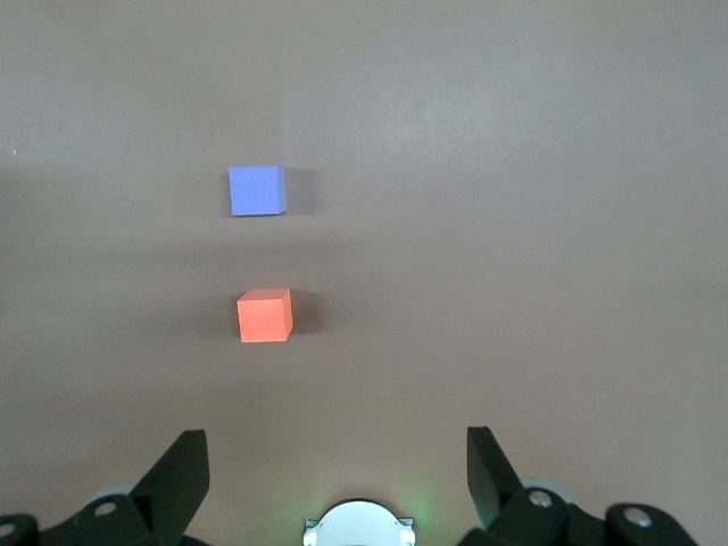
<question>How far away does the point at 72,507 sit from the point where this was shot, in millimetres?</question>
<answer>737 millimetres</answer>
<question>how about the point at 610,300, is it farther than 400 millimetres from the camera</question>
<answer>yes</answer>
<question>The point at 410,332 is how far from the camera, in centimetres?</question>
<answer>66.1 centimetres</answer>
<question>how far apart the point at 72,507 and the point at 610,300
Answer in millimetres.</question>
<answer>933 millimetres</answer>
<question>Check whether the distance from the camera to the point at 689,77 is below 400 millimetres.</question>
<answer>no</answer>
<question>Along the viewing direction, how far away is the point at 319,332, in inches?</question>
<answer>26.0 inches</answer>
